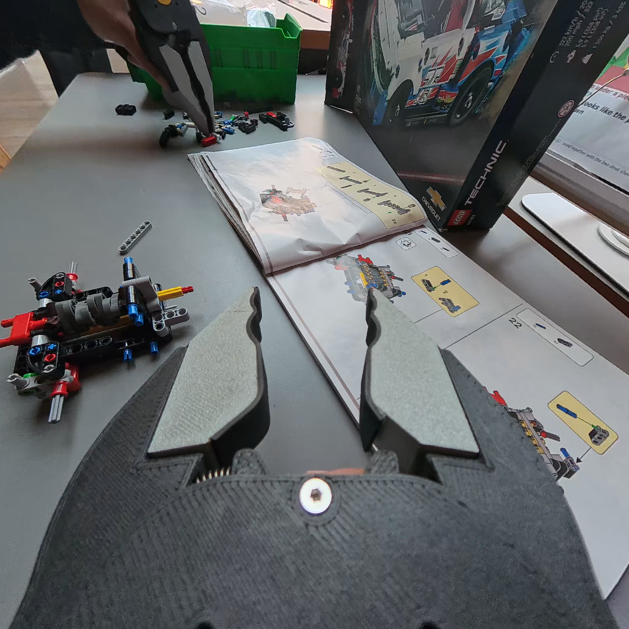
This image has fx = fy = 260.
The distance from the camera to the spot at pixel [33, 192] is 11.6in.
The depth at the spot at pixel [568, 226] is 12.4in.
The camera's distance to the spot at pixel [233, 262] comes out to 9.8in.
